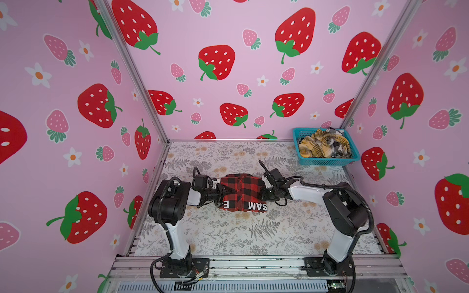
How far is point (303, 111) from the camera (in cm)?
110.8
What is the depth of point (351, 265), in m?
0.754
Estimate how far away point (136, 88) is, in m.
0.931
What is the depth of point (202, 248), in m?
0.806
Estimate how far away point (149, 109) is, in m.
1.036
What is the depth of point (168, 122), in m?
1.151
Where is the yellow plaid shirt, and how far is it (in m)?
(317, 145), 1.059 m
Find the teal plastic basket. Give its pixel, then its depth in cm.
(315, 147), 105.8 cm
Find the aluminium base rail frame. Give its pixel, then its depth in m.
(122, 274), 0.744 m
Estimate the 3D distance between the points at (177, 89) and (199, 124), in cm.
26.6
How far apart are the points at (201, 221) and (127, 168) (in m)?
0.441
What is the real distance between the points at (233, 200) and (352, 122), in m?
0.869
